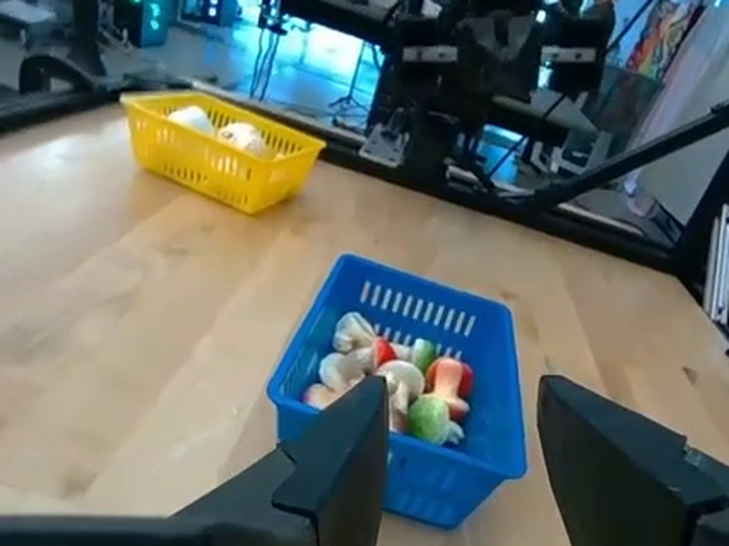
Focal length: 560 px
- What horizontal-and-vertical displacement aligns the gripper with the yellow perforated plastic basket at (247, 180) in centimetres? No need to be exact.
- Needs 16 cm to the left and 0 cm up to point at the yellow perforated plastic basket.
- Along the gripper's pointing direction, how far is the fingertip plane from the yellow perforated plastic basket in centimetres? No need to be exact.
- Looks like 39 cm.
